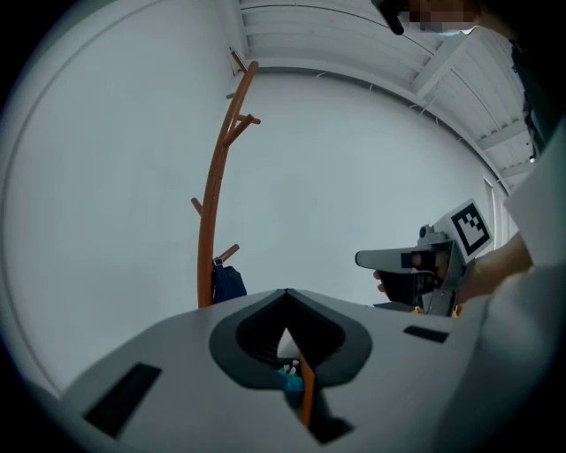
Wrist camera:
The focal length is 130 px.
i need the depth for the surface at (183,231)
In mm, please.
654
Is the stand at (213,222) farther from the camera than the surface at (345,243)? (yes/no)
no
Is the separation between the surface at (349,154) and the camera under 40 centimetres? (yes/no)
no
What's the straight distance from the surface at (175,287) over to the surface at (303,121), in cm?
136.6
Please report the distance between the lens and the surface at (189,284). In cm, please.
69.0
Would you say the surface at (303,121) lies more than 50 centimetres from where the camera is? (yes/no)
yes
